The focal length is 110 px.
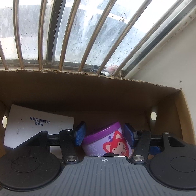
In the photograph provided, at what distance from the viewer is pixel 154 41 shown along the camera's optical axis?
0.51m

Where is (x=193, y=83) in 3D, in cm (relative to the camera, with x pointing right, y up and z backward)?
(47.8, 7.6, -42.0)

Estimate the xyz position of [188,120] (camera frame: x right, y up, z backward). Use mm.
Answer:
(152, -39, -144)

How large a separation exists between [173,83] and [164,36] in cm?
26.4

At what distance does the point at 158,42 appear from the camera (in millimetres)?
496

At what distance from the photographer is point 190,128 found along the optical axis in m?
0.14

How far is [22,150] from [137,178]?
0.07 m

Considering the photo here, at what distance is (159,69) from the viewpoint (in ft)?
2.02

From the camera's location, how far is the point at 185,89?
459 millimetres

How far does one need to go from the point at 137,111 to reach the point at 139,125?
30 millimetres

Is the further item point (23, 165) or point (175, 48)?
point (175, 48)

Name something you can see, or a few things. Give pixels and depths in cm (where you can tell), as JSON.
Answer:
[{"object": "cardboard box", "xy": [81, 96]}, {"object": "purple tub", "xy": [106, 143], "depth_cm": 11.3}, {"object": "white carton", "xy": [35, 125]}]

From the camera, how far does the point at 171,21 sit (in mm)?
377

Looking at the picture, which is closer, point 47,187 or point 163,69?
point 47,187

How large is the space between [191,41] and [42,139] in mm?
707

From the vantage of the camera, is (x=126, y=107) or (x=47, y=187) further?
(x=126, y=107)

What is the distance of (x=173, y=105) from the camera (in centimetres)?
17.5

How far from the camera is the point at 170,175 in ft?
0.13
